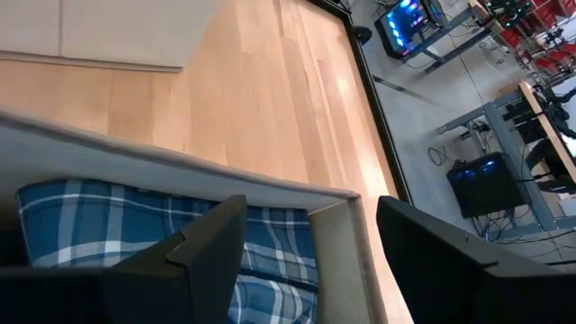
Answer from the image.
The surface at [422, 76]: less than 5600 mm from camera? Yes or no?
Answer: Yes.
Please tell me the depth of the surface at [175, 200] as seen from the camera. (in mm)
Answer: 162 mm.
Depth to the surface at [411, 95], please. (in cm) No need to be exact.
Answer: 326 cm.
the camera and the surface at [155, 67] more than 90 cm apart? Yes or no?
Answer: No.
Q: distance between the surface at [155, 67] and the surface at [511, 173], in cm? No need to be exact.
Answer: 324 cm.
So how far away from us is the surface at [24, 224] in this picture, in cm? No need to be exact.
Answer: 13 cm.
